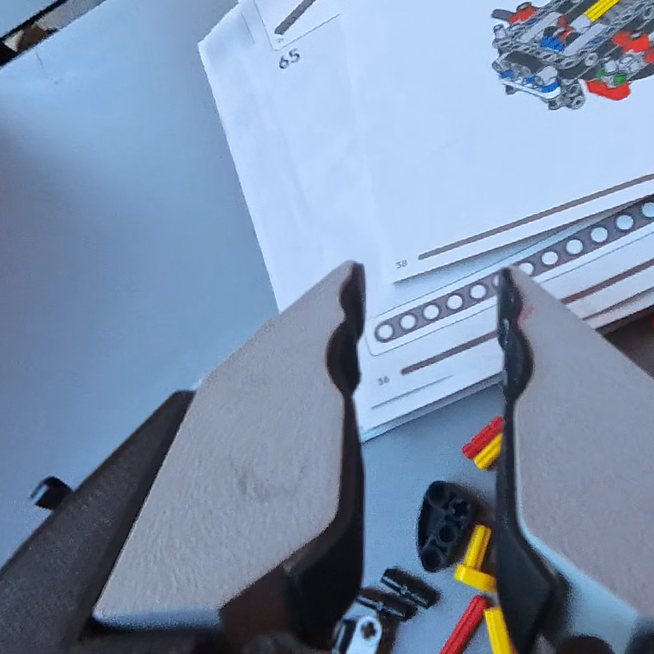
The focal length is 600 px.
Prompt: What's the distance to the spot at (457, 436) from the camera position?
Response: 0.179 meters

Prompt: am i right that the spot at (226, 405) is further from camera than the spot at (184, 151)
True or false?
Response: False

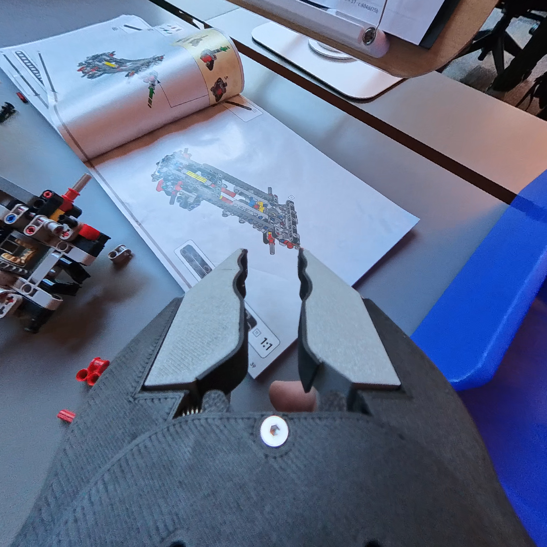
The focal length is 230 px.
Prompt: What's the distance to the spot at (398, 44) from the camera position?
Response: 0.213 meters

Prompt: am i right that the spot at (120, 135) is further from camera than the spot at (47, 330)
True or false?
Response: True

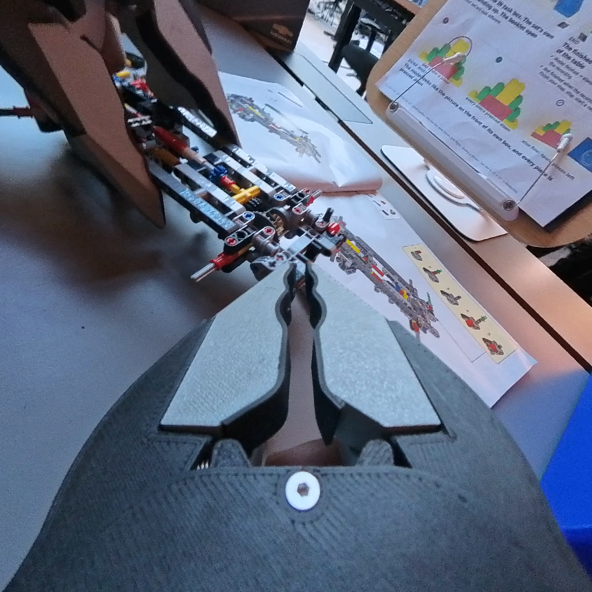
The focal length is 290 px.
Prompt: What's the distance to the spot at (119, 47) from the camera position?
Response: 0.183 meters

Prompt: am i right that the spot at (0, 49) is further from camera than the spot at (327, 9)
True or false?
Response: False

